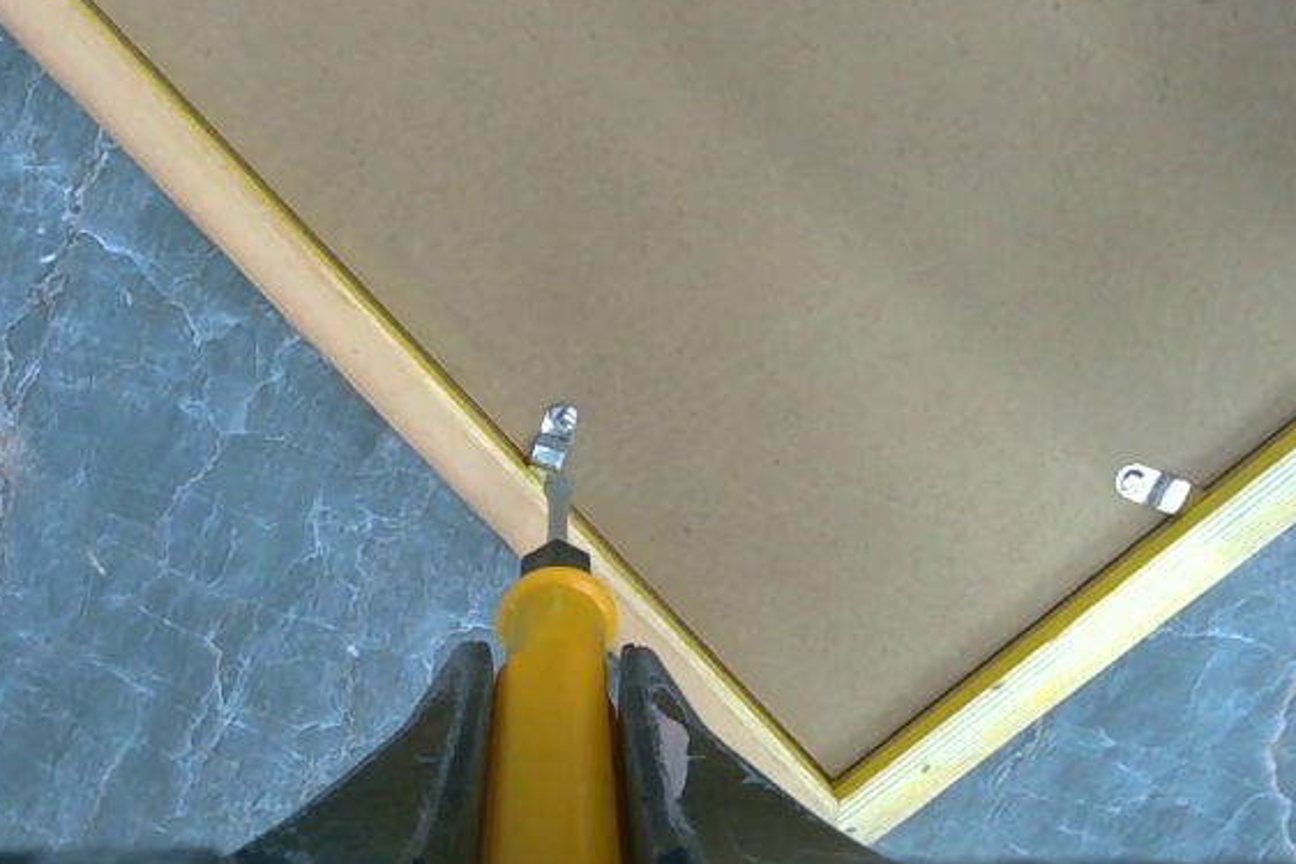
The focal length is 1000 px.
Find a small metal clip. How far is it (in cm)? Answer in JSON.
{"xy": [1158, 489], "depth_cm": 23.3}
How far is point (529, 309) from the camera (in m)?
0.234
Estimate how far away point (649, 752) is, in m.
0.101
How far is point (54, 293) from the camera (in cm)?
24.9
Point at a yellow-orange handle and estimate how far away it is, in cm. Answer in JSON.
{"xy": [554, 858], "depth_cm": 10.3}
